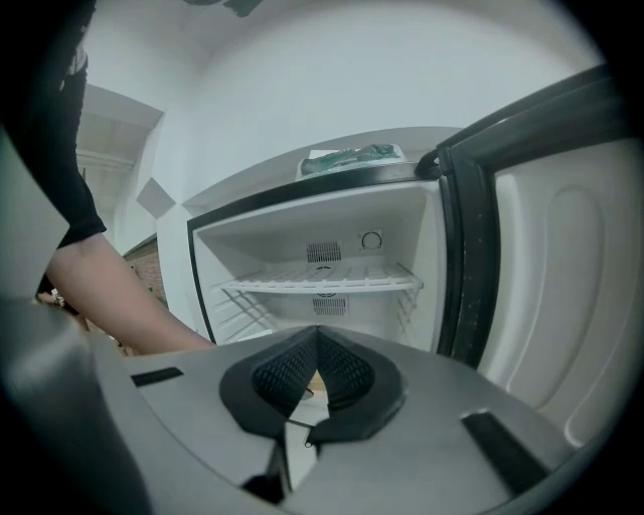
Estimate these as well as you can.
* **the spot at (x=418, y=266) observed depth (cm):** 18.5
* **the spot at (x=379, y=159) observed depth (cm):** 18.9
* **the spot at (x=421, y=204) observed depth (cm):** 14.9
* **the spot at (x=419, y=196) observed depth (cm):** 14.1
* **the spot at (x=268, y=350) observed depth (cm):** 6.7
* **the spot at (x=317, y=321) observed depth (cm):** 42.0
